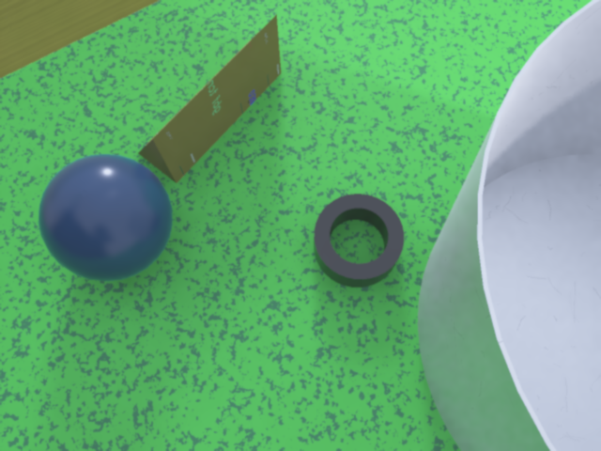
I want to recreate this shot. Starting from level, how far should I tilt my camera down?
70°
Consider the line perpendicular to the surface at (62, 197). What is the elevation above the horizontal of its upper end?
68°
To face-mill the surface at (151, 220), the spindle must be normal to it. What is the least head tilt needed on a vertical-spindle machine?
62°
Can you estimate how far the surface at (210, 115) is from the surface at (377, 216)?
0.111m
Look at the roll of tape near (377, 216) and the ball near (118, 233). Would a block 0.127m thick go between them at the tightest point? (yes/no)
no
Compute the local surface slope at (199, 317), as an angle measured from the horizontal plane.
0°
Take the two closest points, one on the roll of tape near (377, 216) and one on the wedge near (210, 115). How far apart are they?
0.084m
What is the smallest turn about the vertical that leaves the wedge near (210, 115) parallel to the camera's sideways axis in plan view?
51°
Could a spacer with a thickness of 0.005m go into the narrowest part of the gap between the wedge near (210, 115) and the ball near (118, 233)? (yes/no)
yes
